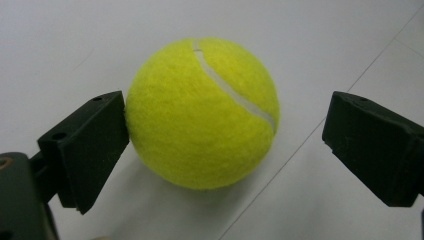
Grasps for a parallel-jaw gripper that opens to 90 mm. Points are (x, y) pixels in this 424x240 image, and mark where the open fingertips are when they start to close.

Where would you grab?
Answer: [[101, 107], [290, 143]]

